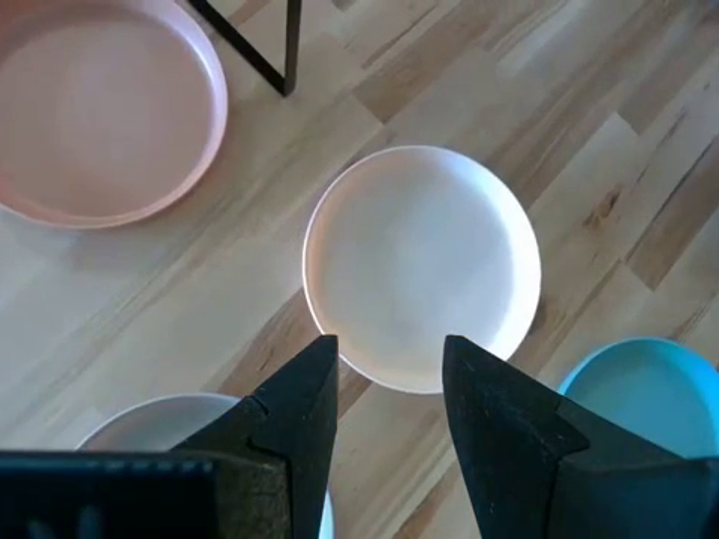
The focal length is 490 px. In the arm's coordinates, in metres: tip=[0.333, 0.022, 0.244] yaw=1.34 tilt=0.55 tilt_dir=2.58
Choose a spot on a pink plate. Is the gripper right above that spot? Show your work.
Pink plate: at (83, 87)
Spot straight below the gripper: (299, 358)
Gap right in the image ≈ -0.162 m
Gap up in the image ≈ 0.193 m
Image right, in the arm's axes = (cos(yaw), sin(yaw)) = (cos(1.34), sin(1.34)) = (0.229, 0.973)
Image up, in the arm's axes = (-sin(yaw), cos(yaw)) = (-0.973, 0.229)
Move = gap right × image right + gap up × image up = -0.162 × (0.229, 0.973) + 0.193 × (-0.973, 0.229) = (-0.225, -0.113) m
New position = tip + move = (0.333, 0.022) + (-0.225, -0.113) = (0.108, -0.091) m
Length of the move = √((-0.225)² + (-0.113)²) = 0.252 m
Lined up (within 0.02 m)? 0.252 ≥ 0.02, so no
